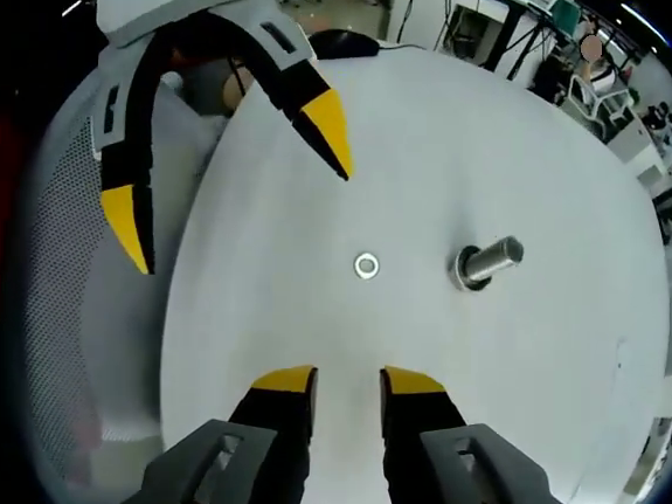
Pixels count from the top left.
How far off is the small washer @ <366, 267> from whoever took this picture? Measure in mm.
185 millimetres

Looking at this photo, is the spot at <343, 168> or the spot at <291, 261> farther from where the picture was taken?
The spot at <291, 261>

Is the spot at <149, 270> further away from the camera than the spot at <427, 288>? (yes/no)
No

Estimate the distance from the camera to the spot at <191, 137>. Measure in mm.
198 millimetres

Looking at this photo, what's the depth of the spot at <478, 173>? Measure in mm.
214 millimetres

